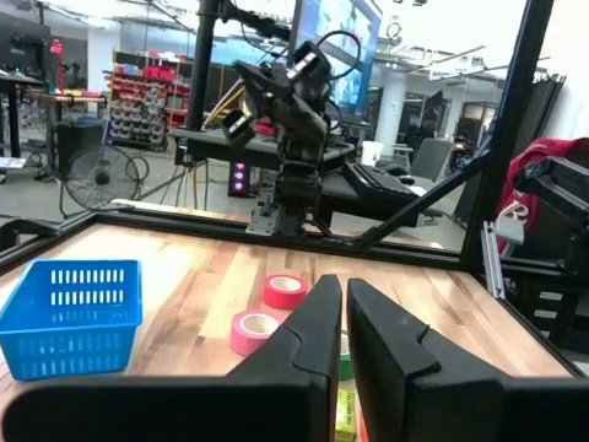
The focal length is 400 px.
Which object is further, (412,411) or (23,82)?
(23,82)

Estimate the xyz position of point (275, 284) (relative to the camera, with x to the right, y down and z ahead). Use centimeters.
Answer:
(-2.8, 9.6, 60.3)

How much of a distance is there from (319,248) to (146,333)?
1.506 ft

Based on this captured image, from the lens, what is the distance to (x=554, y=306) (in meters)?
0.847

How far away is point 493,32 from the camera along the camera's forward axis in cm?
428.7

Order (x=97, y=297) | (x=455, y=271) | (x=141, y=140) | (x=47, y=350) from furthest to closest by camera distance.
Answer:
1. (x=141, y=140)
2. (x=455, y=271)
3. (x=97, y=297)
4. (x=47, y=350)

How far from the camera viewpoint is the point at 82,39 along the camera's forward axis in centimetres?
449.7

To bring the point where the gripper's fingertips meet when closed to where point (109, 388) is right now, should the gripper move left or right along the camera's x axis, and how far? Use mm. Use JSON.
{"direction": "left", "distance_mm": 30}

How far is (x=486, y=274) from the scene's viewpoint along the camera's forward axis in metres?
0.765

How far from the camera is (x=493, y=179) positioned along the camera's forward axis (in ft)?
2.469

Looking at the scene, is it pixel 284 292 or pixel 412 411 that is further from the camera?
pixel 284 292

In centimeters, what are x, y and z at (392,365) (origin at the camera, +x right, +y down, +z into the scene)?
(1.6, 2.4, 6.6)

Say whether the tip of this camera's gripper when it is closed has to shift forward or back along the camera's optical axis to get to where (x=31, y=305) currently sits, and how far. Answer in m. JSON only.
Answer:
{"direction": "forward", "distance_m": 0.330}

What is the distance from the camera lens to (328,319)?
7.8cm

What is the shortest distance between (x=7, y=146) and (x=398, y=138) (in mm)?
4225

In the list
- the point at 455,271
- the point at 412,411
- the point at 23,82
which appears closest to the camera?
the point at 412,411

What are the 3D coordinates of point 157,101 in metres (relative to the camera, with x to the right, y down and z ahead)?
(-1.524, -1.336, 4.494)

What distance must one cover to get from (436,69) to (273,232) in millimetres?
4442

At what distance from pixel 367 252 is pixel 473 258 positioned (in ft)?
0.734

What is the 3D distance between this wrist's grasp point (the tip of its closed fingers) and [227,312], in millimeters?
475

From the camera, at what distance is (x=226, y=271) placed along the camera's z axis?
693 mm

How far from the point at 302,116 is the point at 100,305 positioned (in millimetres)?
391

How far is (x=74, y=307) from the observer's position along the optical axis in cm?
49.8

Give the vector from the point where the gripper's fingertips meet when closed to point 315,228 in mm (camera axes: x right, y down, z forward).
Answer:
(37, -2, 822)

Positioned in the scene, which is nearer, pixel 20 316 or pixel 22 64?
pixel 20 316

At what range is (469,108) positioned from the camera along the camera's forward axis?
459.9 centimetres

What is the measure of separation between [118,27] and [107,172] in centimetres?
170.6
